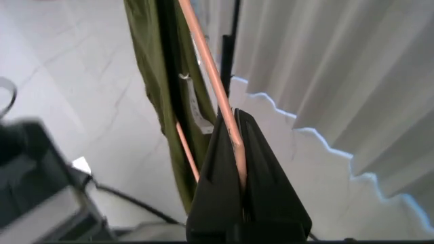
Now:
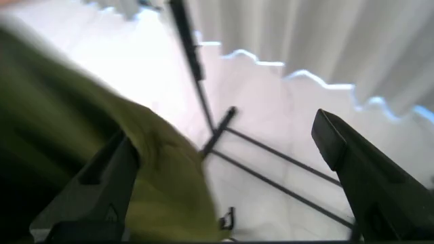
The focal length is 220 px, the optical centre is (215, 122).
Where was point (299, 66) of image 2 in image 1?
[310, 123]
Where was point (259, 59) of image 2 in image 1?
[276, 107]
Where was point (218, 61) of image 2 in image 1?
[243, 97]
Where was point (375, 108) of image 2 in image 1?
[367, 183]
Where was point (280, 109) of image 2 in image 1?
[282, 155]
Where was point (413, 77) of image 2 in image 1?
[406, 165]
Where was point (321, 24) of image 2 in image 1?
[338, 94]
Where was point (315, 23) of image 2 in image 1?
[334, 92]
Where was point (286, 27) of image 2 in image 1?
[308, 87]
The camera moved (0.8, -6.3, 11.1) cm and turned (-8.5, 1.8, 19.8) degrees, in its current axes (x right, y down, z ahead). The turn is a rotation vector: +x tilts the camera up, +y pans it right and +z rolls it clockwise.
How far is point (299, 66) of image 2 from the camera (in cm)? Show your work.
Match in image 1: (310, 123)
Lens distortion: small
Corrected for the turn = (310, 123) rotated by (8.5, -1.8, -19.8) degrees = (293, 59)
Parallax in y = 59 - 66 = -7 px, too small to triangulate
Estimated depth ≈ 121.6 cm
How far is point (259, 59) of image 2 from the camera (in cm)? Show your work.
Match in image 1: (276, 107)
Lens distortion: small
Corrected for the turn = (276, 107) rotated by (8.5, -1.8, -19.8) degrees = (256, 55)
Parallax in y = 55 - 59 = -4 px, too small to triangulate
Estimated depth ≈ 133.6 cm
